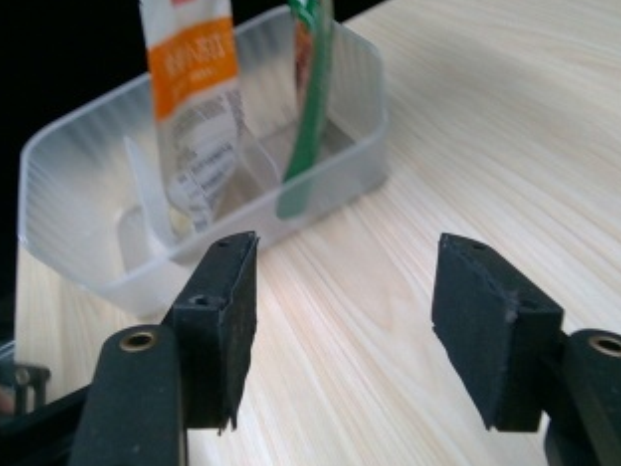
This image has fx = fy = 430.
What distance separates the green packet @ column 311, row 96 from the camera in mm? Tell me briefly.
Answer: Somewhere near 245 mm.
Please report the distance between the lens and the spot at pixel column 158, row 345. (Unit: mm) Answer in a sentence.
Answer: The camera is 66 mm from the spot at pixel column 158, row 345.
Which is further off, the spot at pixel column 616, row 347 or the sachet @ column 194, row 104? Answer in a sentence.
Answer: The sachet @ column 194, row 104 is deeper.
